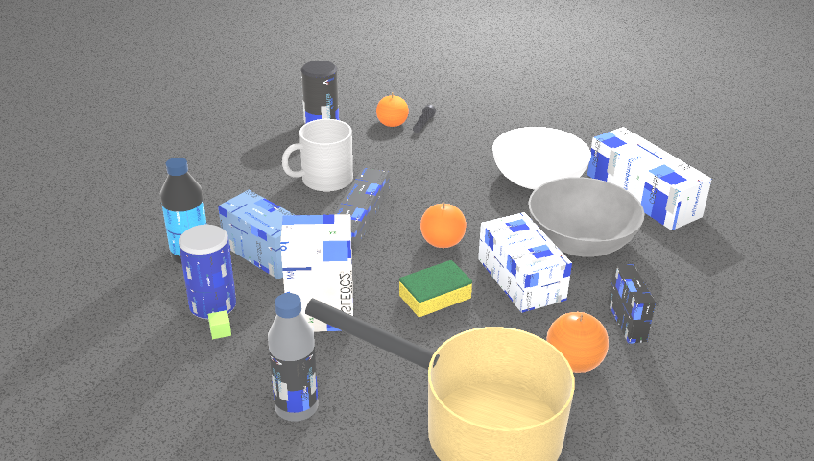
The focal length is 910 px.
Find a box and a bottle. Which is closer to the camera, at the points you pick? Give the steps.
Box: at (254, 230), depth ≈ 132.7 cm
Bottle: at (293, 360), depth ≈ 106.1 cm
Depths: 106.1 < 132.7
Closer: bottle
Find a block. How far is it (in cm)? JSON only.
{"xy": [219, 325], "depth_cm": 122.7}
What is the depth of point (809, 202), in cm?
153.3
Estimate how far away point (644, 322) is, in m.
1.22
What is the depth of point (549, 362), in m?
1.11
